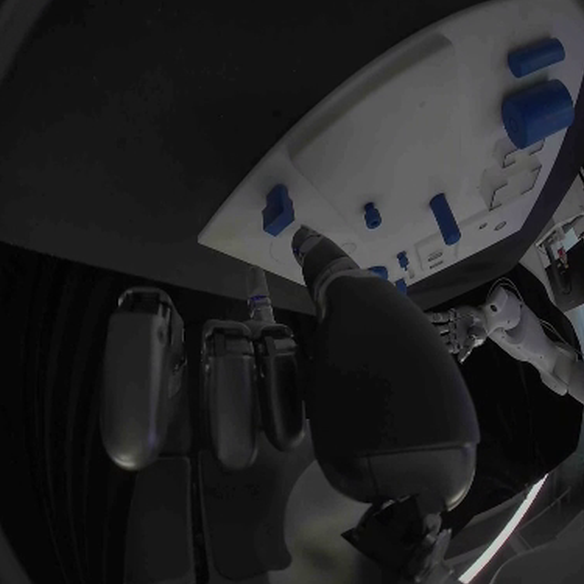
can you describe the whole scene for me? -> a dark robot hand is in the foreground, reaching toward a white board that holds several blue pegs and blocks of different shapes. the board sits on a dark surface, and another robot arm with a hand is visible off to the right. the picture is pretty dim, with a bright strip of light near the bottom right.
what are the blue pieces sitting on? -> a white board
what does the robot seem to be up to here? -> handling pieces on a peg board
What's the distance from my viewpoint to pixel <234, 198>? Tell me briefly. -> In camera coordinates, pixel <234, 198> has a depth of 0.16 m.
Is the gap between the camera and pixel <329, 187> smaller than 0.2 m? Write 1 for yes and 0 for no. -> 1
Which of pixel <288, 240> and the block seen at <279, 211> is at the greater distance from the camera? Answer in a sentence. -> From the camera's viewpoint, the farther of pixel <288, 240> and the block seen at <279, 211> is pixel <288, 240>.
